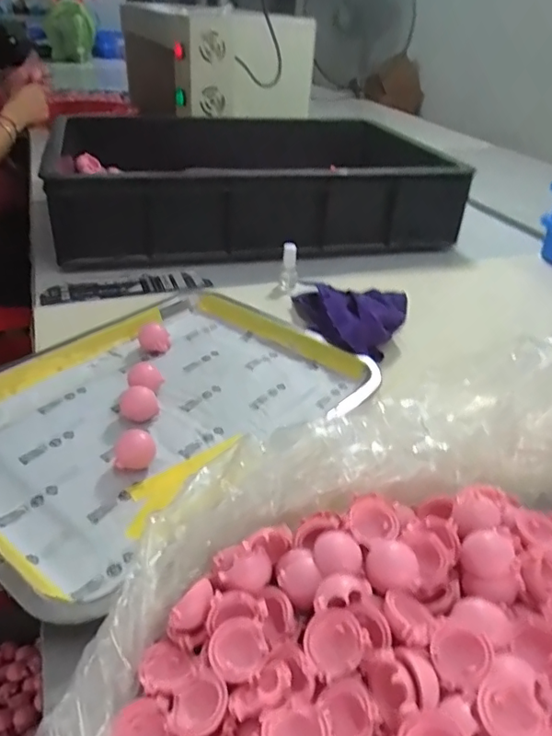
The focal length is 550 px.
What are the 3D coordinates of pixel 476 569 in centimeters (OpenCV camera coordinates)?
(11.2, 11.3, 30.7)

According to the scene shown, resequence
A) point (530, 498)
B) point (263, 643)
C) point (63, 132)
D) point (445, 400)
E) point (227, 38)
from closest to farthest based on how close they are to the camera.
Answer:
point (263, 643)
point (530, 498)
point (445, 400)
point (63, 132)
point (227, 38)

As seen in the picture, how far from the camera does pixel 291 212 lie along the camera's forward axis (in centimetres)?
73.2

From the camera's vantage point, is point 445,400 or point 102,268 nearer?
point 445,400

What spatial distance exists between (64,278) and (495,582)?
0.60 m

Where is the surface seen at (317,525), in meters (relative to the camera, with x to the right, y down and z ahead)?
(0.025, 0.094, 0.325)

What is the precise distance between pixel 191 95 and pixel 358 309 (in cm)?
76.0

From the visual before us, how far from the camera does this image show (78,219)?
0.64 metres

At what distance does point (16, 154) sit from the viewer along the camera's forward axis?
1.07 metres

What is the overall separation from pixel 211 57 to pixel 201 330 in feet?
2.40

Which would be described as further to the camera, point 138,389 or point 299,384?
point 299,384

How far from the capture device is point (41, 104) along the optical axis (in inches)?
44.53

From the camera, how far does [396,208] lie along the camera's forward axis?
775mm

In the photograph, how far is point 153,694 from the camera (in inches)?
10.40

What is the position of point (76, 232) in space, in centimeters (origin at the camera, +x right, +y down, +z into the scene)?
(-23.9, -16.3, 65.7)

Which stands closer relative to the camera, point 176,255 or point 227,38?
point 176,255

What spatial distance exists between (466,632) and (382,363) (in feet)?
1.04

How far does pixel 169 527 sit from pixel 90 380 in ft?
0.73

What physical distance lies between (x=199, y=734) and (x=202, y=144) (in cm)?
97.7

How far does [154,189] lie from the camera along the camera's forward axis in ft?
2.09

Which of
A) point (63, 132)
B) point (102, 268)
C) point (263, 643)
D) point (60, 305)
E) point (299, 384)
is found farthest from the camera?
point (63, 132)

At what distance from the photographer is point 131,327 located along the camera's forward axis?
0.56 meters

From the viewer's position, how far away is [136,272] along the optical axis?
69.9cm
